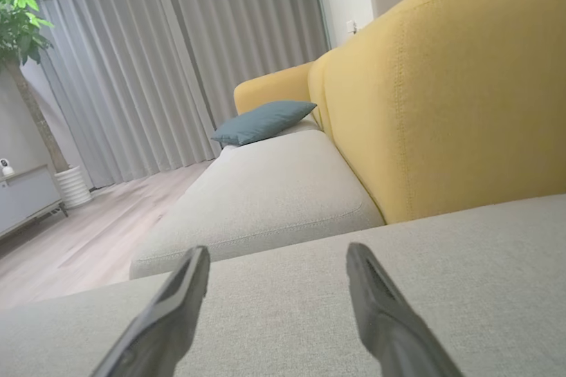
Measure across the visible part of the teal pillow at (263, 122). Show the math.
Actual span ≈ 52.7 cm
Edges: (219, 141), (310, 102)
Span in the image = √((310 - 219)² + (141 - 102)²) = 99 px
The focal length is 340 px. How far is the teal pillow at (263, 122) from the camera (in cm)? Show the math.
Depth = focal length · actual span / span in the image = 340 · 52.7 / 99 = 181.0 cm
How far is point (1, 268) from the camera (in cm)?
213.9
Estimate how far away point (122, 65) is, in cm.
358.3
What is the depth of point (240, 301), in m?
0.382
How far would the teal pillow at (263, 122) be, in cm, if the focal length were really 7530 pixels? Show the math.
Depth = focal length · actual span / span in the image = 7530 · 52.7 / 99 = 4008.4 cm
